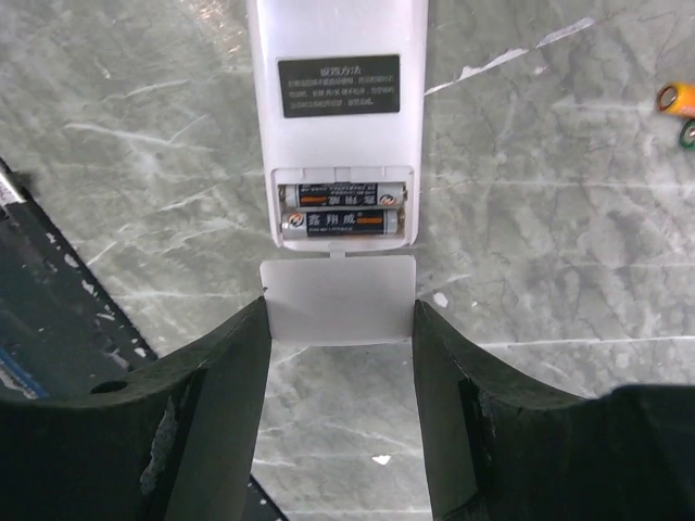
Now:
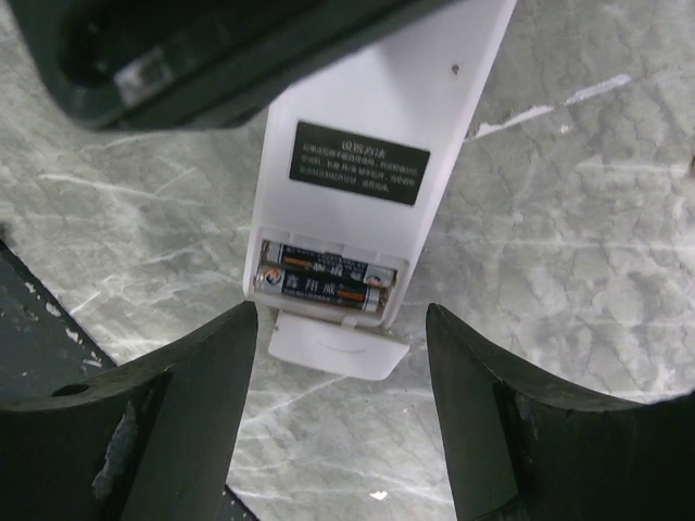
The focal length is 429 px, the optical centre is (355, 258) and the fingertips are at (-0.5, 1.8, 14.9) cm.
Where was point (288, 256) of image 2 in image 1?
[304, 196]
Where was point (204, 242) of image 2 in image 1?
[214, 188]
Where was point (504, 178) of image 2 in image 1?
[487, 119]
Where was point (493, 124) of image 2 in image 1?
[474, 67]
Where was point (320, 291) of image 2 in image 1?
[341, 223]
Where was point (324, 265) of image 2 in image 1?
[338, 196]
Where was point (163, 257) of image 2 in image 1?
[175, 205]
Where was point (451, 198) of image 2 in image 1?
[439, 139]
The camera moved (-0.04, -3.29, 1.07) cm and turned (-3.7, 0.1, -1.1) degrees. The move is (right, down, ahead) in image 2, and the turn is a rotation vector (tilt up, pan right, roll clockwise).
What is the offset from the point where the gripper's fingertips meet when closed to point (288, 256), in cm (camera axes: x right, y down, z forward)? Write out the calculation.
Match in image 1: (304, 196)
Lens distortion: small
With the camera's turn undone = (304, 196) rotated by (3.7, -0.1, 1.1) degrees = (304, 166)
Disparity in y = 166 - 256 = -90 px
Pixels from centre = 166 - 258 = -92 px
Depth = (focal length * move down - pixels from centre * move ahead) / disparity = (429 * (-3.29) - (-92) * 1.07) / (-90) = (-1411.41 - (-98.44)) / (-90) = -1312.97 / (-90) = 14.6 cm
Right of the camera = (x - centre x) * depth / focal length = (288 - 355) * 14.6 / 429 = -2.3 cm
Down from the camera = (y - centre y) * depth / focal length = (256 - 258) * 14.6 / 429 = -0.1 cm
Offset = (right, down, depth) - fingertips = (-2.3, -0.1, 14.6) - (-0.5, 1.8, 14.9) = (-1.8, -1.9, -0.3) cm
Would closing now pinch that exact spot? maybe
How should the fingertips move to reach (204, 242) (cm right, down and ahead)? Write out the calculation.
Match in image 1: (214, 188)
Lens distortion: small
With the camera's turn undone = (214, 188) rotated by (3.7, -0.1, 1.1) degrees = (213, 156)
Disparity in y = 156 - 242 = -86 px
Pixels from centre = 156 - 258 = -102 px
Depth = (focal length * move down - pixels from centre * move ahead) / disparity = (429 * (-3.29) - (-102) * 1.07) / (-86) = (-1411.41 - (-109.14)) / (-86) = -1302.27 / (-86) = 15.1 cm
Right of the camera = (x - centre x) * depth / focal length = (204 - 355) * 15.1 / 429 = -5.3 cm
Down from the camera = (y - centre y) * depth / focal length = (242 - 258) * 15.1 / 429 = -0.6 cm
Offset = (right, down, depth) - fingertips = (-5.3, -0.6, 15.1) - (-0.5, 1.8, 14.9) = (-4.8, -2.4, 0.2) cm
Would closing now pinch that exact spot? no
